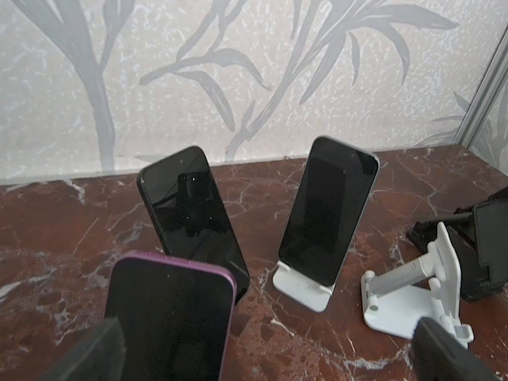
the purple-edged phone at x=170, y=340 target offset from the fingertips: left: 54 millimetres, down: 77 millimetres, forward: 51 millimetres
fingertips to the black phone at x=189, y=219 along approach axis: 162 millimetres
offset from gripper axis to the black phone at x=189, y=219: left: 68 millimetres, down: 83 millimetres
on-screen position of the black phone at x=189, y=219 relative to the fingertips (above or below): above
